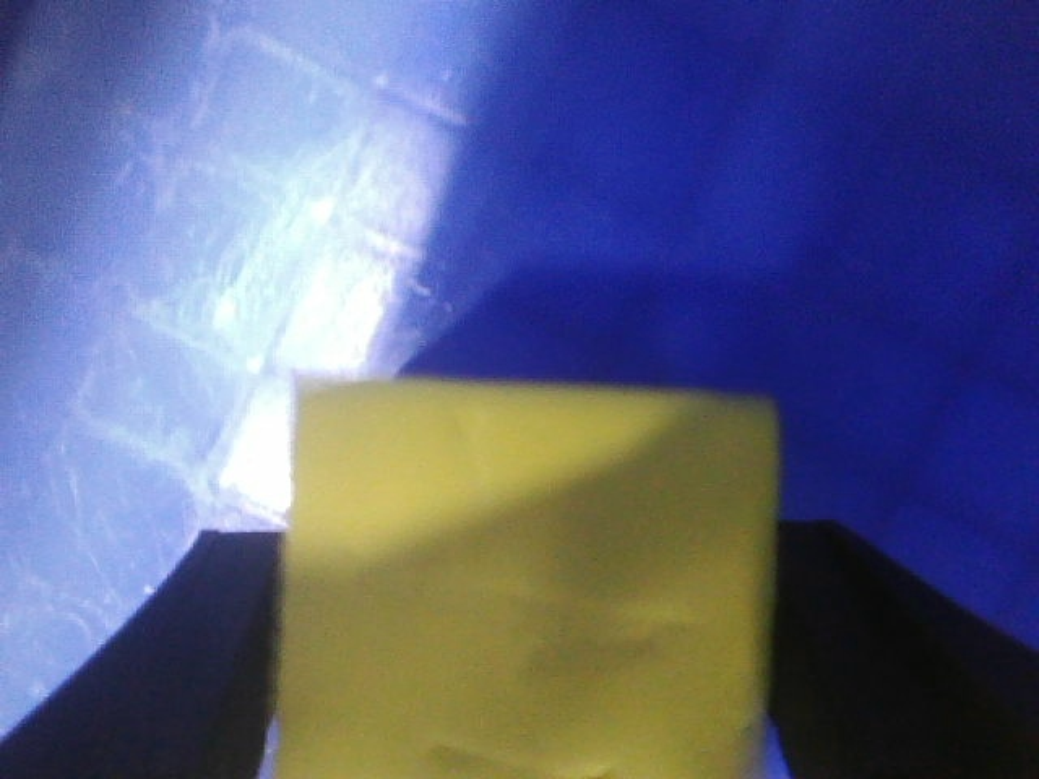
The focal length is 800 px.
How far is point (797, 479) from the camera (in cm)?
12.8
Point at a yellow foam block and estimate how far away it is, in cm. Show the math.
Position in the image: (528, 568)
Edge pixels: (285, 577), (770, 596)
Size in the image = sqrt((770 - 285)^2 + (596 - 577)^2) = 485 px
Physical size: about 5.1 cm
Depth = focal length * physical size / size in the image = 800 * 5.1 / 485 = 8.4 cm
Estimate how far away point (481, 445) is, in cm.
8.4
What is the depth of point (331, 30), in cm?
12.5
